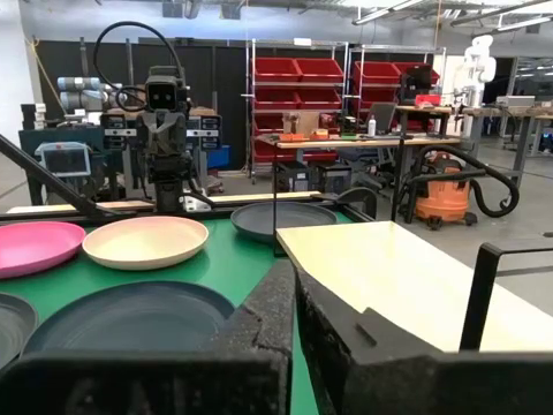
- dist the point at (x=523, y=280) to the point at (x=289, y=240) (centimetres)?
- Close to 227.5 centimeters.
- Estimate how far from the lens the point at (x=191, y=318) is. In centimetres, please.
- It's roughly 38.4 centimeters from the lens.
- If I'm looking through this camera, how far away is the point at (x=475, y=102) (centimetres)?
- The depth is 322.8 centimeters.
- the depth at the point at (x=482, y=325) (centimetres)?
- It's roughly 17.4 centimeters from the lens.
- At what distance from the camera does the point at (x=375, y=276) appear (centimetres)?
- 42.4 centimeters, roughly.
